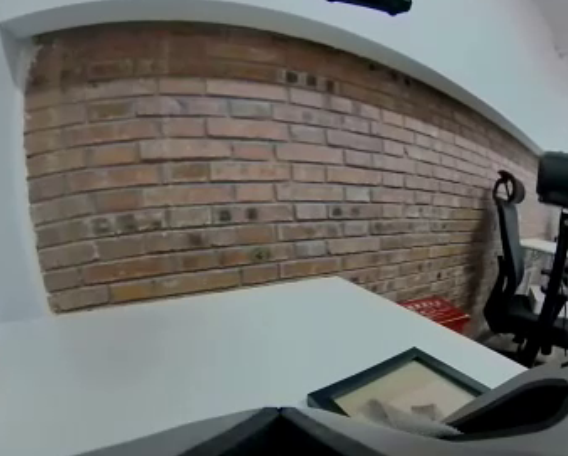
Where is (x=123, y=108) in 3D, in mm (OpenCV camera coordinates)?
(-397, -319, 571)

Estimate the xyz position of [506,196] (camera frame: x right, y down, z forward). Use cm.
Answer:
(135.9, -26.0, 130.1)

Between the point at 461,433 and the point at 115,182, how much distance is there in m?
0.747

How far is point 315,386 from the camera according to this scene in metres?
0.216

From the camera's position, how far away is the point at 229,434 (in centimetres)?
6.4

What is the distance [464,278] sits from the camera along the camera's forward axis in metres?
1.233

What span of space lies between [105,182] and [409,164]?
1.030 metres

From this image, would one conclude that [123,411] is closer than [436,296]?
Yes

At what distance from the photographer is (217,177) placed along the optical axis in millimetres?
680

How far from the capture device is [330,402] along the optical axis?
18.1cm

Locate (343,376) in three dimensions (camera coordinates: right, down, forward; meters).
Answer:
(0.064, 0.152, 0.230)

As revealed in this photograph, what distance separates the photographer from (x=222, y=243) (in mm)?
694

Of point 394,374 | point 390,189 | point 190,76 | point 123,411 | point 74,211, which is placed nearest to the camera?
point 123,411

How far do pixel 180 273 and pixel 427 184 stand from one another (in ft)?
3.355

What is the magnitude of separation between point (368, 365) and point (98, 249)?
0.660 metres

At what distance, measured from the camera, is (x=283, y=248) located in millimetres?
770

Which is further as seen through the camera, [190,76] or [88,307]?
[190,76]

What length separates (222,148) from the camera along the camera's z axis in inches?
26.81

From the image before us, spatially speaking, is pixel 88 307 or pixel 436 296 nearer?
pixel 88 307

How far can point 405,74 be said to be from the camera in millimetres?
942

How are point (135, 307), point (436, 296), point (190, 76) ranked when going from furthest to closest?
point (436, 296)
point (190, 76)
point (135, 307)

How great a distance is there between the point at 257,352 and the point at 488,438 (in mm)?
246

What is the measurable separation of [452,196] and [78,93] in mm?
1454
